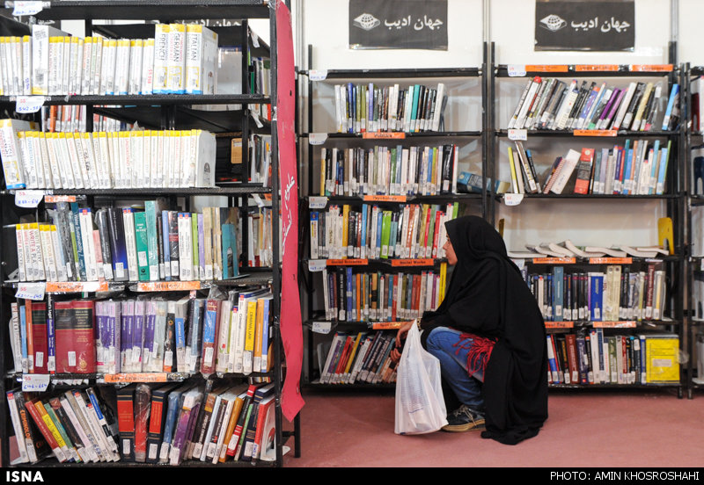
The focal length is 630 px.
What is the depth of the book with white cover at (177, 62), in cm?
271.5
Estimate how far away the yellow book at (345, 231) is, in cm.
415.6
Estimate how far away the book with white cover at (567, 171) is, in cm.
410.5
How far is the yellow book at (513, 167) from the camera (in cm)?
412.9
